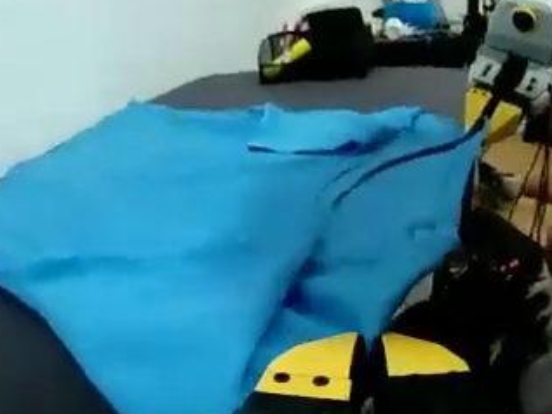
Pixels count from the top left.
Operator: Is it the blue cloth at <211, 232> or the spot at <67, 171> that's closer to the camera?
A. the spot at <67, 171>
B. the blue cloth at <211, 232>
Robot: B
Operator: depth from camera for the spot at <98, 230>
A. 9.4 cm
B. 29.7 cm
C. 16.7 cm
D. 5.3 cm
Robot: B
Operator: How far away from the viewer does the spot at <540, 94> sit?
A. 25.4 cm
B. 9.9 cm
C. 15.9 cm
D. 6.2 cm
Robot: A
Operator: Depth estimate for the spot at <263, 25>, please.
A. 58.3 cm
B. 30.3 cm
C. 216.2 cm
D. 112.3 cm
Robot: D
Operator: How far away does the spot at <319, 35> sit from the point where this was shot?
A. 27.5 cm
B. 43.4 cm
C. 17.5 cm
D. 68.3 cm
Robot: D
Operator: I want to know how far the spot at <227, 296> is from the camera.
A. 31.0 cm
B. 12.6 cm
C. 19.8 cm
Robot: C
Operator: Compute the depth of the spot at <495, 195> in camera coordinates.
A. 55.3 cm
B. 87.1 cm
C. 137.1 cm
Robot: C
